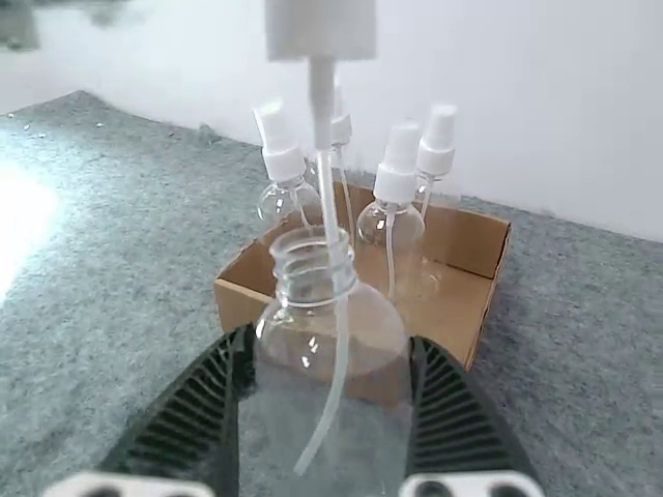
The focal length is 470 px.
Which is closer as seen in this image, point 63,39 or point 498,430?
point 498,430

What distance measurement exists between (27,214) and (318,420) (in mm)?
461

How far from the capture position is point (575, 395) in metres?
0.302

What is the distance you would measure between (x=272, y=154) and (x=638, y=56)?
1.032 feet

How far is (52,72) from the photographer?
30.22 inches

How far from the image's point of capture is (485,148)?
1.578ft

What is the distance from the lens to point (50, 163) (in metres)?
0.550

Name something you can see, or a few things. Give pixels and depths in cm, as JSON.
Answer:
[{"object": "bottle", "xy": [316, 310], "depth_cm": 11.6}]

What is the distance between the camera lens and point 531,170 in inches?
18.56

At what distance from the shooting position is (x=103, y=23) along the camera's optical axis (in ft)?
2.140

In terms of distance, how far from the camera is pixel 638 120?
1.326 ft

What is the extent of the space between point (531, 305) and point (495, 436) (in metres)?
0.302

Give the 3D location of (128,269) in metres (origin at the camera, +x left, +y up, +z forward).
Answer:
(0.178, -0.017, 0.393)

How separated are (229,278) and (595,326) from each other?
270 mm

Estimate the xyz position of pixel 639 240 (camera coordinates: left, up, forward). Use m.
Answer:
(-0.278, 0.008, 0.437)

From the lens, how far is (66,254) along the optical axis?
412 mm

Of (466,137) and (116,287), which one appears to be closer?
(116,287)
